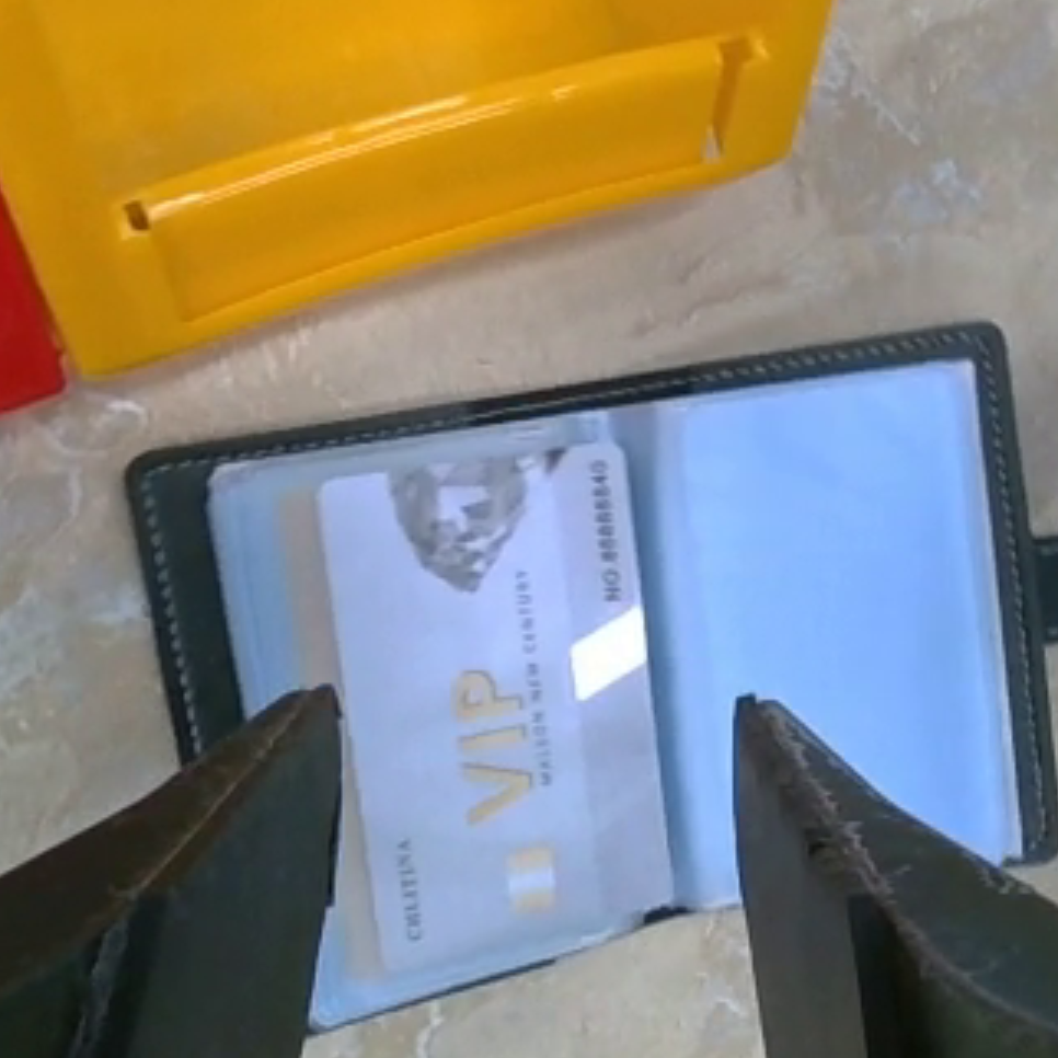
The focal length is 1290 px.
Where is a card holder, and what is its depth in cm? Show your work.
Location: (819, 501)
Opposite edges: (183, 749), (1032, 607)
Apparent size = sqrt((1032 - 183)**2 + (749 - 607)**2) = 861 px
Real size ~ 16.3 cm
Depth = focal length * real size / apparent size = 1290 * 16.3 / 861 = 24.4 cm
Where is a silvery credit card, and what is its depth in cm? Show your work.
Location: (484, 579)
Opposite edges: (468, 461), (530, 937)
Apparent size = sqrt((530 - 468)**2 + (937 - 461)**2) = 480 px
Real size ~ 8.5 cm
Depth = focal length * real size / apparent size = 1290 * 8.5 / 480 = 22.8 cm
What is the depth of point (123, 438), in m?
0.209
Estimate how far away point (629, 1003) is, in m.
0.246
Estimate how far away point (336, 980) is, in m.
0.215
